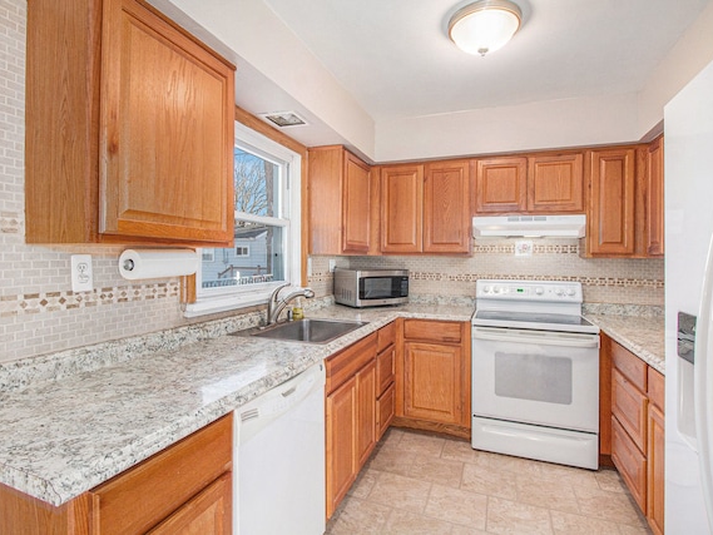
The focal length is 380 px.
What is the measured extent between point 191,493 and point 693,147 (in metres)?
1.56

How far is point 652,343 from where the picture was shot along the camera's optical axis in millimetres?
1811

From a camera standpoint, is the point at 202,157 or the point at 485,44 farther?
the point at 485,44

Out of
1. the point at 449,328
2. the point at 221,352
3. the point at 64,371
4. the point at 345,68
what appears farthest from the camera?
the point at 449,328

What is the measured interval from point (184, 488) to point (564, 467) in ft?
7.67

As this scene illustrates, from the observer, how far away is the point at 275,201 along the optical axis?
2601 mm

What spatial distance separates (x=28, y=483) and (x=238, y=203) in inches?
67.4

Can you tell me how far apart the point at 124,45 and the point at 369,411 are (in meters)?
2.03

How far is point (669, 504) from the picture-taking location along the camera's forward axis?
1.14 m

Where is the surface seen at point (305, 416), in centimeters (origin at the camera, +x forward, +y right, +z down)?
(150, -20, 58)

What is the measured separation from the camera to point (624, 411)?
2.06m

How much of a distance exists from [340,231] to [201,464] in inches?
75.8

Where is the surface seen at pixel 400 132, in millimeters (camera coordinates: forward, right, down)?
(3030, 345, -1067)

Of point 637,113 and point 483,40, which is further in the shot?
point 637,113

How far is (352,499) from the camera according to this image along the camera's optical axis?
2.05 m

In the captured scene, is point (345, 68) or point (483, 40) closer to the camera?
point (483, 40)

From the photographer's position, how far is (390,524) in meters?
1.86

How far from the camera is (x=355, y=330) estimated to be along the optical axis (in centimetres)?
206

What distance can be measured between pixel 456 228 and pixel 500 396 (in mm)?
1239

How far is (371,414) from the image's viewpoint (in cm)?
231

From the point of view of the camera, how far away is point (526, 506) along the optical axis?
2.00 m

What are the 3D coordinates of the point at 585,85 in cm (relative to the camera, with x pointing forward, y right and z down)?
(243, 145, -115)

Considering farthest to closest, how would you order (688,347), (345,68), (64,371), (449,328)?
1. (449,328)
2. (345,68)
3. (64,371)
4. (688,347)
